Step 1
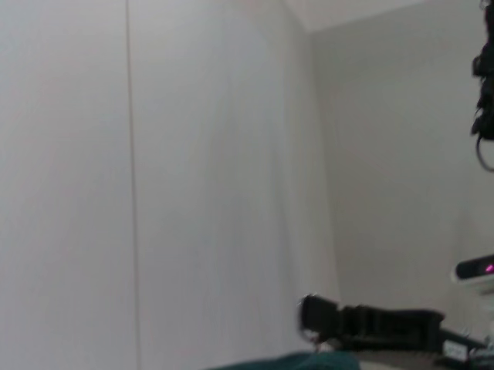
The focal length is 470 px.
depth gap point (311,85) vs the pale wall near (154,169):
39 in
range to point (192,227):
32 in
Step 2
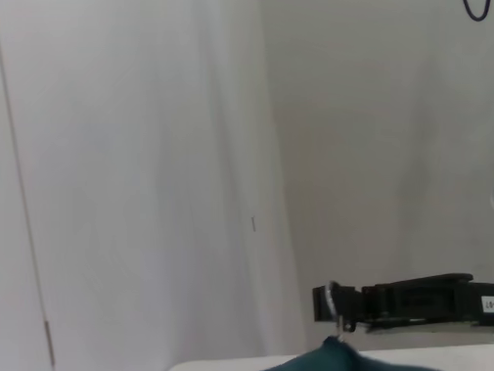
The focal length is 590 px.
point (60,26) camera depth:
26 in
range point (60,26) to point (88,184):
7 in
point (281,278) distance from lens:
60 in
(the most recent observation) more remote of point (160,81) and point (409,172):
point (409,172)
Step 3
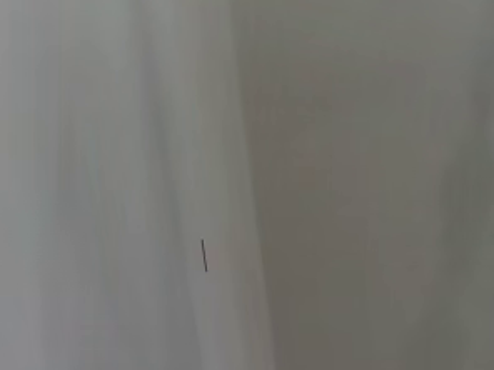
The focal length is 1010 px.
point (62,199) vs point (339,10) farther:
point (339,10)
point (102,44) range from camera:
40 in
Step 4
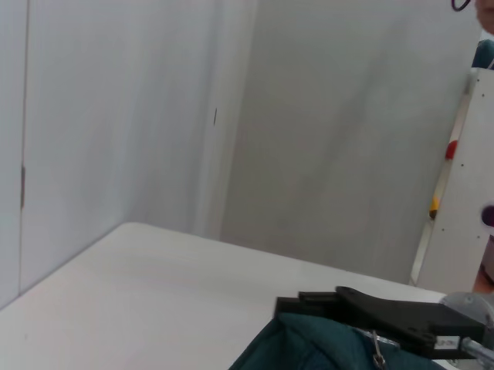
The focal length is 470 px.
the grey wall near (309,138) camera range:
64 in
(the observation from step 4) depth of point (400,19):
59 in
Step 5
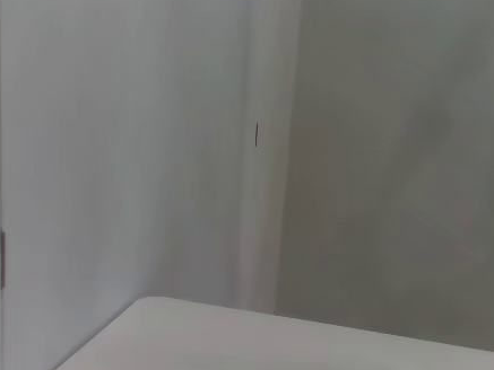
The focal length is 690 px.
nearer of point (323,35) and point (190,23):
point (190,23)
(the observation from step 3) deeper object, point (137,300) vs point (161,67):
point (161,67)
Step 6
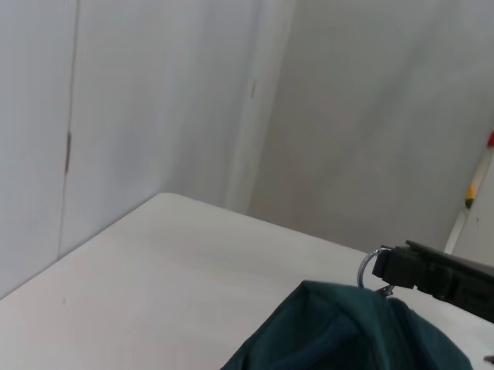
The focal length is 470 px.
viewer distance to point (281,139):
64 in
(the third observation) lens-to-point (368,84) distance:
67 in
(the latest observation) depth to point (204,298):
21 in
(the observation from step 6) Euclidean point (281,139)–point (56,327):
50 in
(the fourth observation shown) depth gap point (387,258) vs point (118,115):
42 in
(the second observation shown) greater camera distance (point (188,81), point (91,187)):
point (188,81)
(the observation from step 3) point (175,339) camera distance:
46 in
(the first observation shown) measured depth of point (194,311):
31 in
